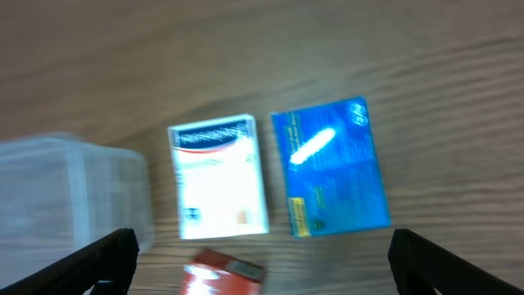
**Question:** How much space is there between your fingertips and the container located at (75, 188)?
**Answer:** 7.2 inches

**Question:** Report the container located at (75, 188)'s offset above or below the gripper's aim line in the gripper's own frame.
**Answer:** down: 1.7 inches

